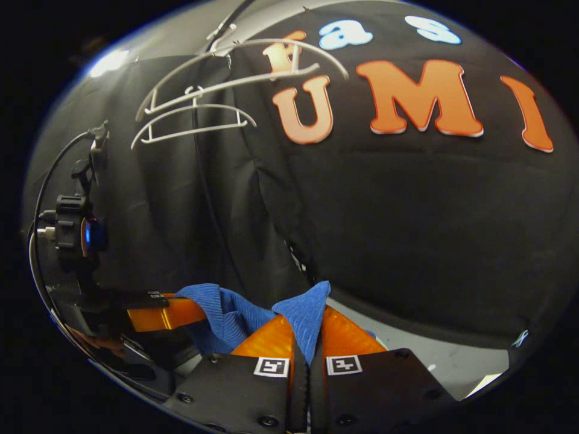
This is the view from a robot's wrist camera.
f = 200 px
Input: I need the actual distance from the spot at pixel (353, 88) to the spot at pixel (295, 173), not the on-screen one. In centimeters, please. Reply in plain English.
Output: The vector from the spot at pixel (353, 88) to the spot at pixel (295, 173) has a length of 51.7 centimeters.
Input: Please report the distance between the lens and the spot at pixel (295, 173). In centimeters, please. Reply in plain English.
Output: The spot at pixel (295, 173) is at a depth of 90.0 centimeters.
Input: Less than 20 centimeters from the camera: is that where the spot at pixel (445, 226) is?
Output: nope
